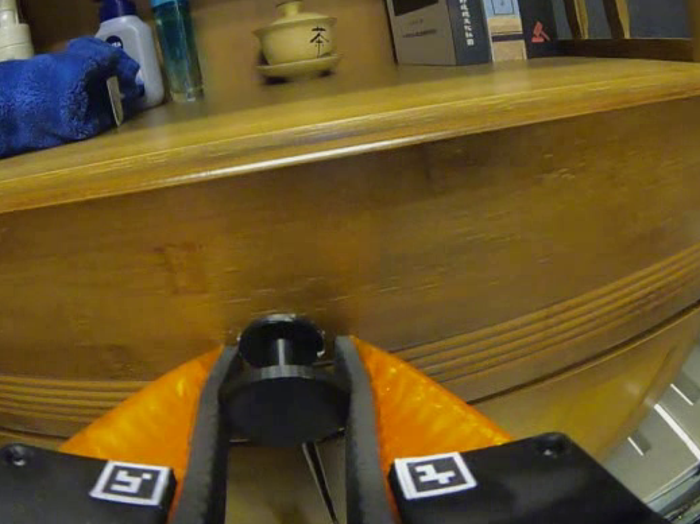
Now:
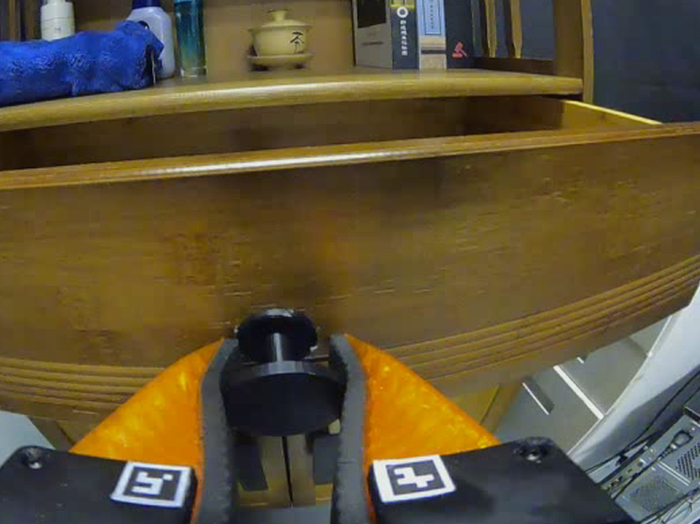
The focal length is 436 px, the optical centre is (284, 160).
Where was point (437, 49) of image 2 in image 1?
[512, 33]
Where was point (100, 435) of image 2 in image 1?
on the gripper
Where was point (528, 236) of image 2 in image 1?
moved
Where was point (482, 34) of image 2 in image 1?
[567, 9]
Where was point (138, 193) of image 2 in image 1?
moved
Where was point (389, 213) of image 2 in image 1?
moved
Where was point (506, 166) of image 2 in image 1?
moved
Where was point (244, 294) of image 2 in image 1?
moved
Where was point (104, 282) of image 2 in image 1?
moved
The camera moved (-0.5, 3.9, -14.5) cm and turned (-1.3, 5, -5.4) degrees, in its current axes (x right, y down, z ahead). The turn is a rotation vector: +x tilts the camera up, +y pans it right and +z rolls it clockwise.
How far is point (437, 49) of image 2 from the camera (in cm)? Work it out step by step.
Same point in image 1: (512, 33)
Lens distortion: too large to triangulate
Depth ≈ 46.2 cm
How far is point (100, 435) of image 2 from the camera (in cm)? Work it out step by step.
Same point in image 1: it moves with the camera, so can't triangulate
Depth ≈ 7.7 cm
